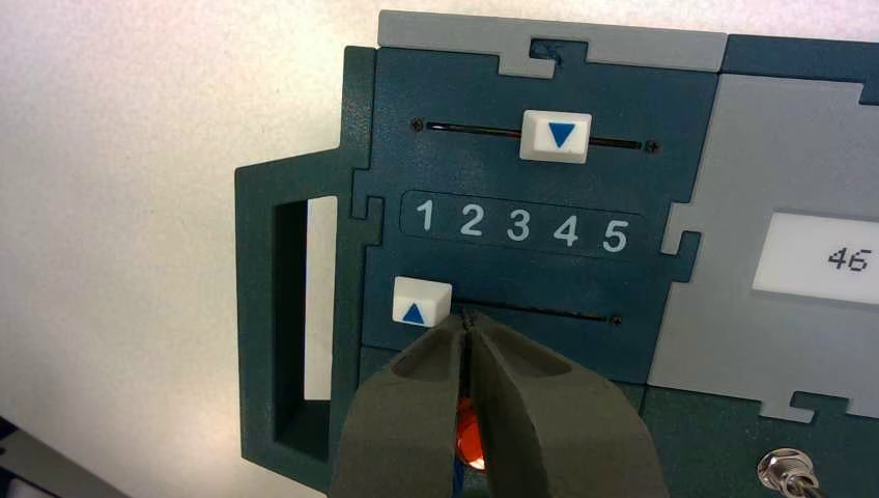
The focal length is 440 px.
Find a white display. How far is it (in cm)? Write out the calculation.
Position in the image: (819, 260)
Edge pixels: (815, 296), (824, 217)
Size in the image = sqrt((824 - 815)^2 + (296 - 217)^2) = 80 px
True size ≈ 2.5 cm
Distance from the camera = focal length * true size / size in the image = 440 * 2.5 / 80 = 13.8 cm
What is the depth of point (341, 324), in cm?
15.6
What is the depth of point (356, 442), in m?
0.070
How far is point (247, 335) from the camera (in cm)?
16.3
